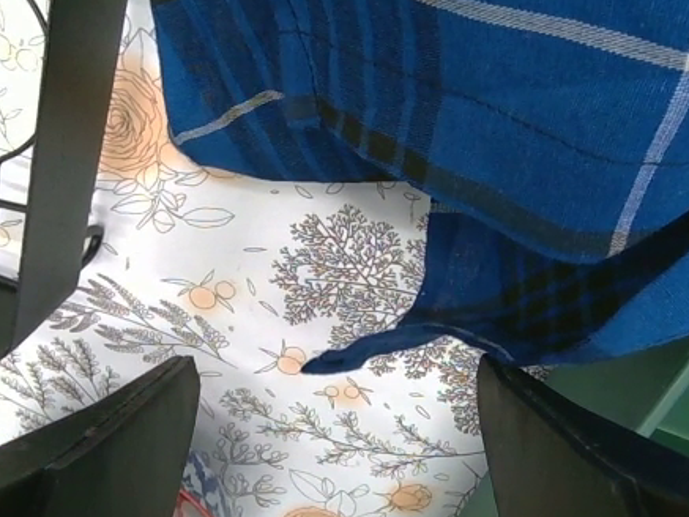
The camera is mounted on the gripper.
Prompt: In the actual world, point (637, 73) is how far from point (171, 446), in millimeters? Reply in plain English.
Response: The segment joining point (637, 73) and point (171, 446) has a length of 108 mm.

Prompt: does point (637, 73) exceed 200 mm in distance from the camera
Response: nope

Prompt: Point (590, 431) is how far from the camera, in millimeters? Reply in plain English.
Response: Point (590, 431) appears at a camera distance of 93 mm.

